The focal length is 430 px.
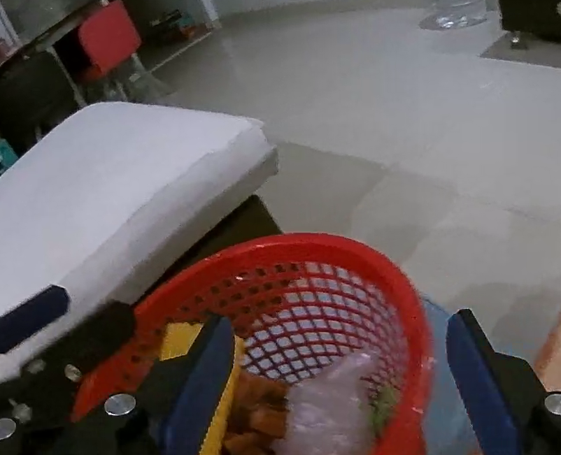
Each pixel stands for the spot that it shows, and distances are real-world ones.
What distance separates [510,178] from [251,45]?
2084mm

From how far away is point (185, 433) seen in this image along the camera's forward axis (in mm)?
81

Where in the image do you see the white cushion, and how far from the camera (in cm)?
[100,190], 55.6 cm

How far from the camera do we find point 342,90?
1508 mm

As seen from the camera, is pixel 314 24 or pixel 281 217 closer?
pixel 281 217

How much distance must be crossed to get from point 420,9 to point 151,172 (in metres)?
1.867

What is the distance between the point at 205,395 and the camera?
96mm

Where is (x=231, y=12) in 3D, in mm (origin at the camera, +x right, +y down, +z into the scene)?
(-448, -1742, 3221)

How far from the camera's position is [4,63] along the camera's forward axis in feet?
6.069

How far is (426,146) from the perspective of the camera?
1.061 metres

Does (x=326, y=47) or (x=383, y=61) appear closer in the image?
(x=383, y=61)

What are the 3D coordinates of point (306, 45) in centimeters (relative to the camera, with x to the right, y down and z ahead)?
(11.5, -92.4, 206.3)

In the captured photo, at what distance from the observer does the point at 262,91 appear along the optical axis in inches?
72.01

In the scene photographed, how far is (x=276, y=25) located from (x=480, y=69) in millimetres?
1746

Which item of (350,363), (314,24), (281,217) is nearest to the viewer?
(350,363)

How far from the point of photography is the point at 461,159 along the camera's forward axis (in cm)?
96.7

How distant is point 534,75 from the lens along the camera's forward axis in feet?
3.543

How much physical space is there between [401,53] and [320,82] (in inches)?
13.38
